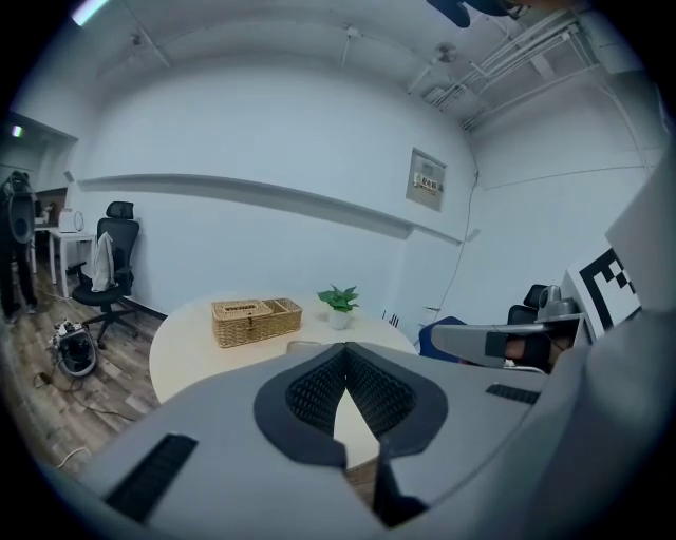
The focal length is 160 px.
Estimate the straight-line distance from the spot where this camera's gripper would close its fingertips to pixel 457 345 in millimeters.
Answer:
100

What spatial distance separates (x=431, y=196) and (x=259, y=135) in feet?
5.413

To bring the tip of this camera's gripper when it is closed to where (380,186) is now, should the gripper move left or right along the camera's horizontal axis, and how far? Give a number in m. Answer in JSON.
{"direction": "right", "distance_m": 0.336}

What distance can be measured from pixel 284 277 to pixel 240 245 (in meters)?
0.474

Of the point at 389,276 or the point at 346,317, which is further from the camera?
the point at 389,276

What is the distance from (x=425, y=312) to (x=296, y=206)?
1646 millimetres

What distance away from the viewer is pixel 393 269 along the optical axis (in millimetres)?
1542

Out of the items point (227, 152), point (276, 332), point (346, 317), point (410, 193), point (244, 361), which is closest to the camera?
point (244, 361)

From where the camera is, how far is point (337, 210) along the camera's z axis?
1.355m

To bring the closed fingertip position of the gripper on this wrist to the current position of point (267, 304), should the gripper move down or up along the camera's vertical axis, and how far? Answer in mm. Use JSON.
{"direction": "down", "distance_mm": 93}

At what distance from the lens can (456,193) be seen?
1427 millimetres

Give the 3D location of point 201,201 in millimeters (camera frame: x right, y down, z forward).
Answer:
(-1223, -576, 1085)

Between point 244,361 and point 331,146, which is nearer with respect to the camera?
point 244,361

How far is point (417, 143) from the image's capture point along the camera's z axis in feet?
4.146

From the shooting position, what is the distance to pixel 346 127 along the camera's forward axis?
43.94 inches

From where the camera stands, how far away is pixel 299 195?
1.267m

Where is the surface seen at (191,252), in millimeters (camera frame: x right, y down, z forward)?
(-1328, -131, 1123)

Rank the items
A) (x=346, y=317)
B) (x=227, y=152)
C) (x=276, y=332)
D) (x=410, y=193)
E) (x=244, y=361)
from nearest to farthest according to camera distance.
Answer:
(x=244, y=361) < (x=276, y=332) < (x=346, y=317) < (x=227, y=152) < (x=410, y=193)

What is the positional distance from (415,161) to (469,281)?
1.303 meters

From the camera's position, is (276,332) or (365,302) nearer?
(276,332)

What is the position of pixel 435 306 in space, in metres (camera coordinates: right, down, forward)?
(1.031, 0.426, 1.554)

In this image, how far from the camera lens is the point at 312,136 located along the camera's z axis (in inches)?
42.45

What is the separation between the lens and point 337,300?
0.642 meters

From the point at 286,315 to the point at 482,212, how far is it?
6.648 feet

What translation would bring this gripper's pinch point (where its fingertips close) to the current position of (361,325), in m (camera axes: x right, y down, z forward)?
(0.096, 0.230, 0.634)

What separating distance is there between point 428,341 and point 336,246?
3.391ft

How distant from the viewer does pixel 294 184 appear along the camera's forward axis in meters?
1.114
